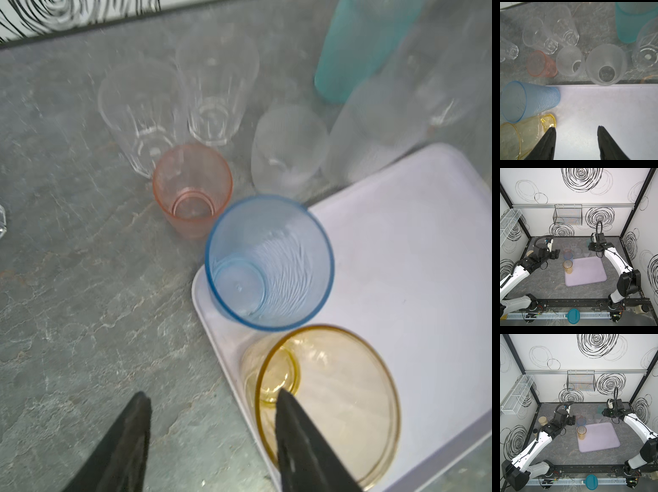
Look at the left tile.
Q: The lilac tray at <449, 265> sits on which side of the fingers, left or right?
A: Right
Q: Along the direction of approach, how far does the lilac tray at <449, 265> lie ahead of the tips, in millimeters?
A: 224 millimeters
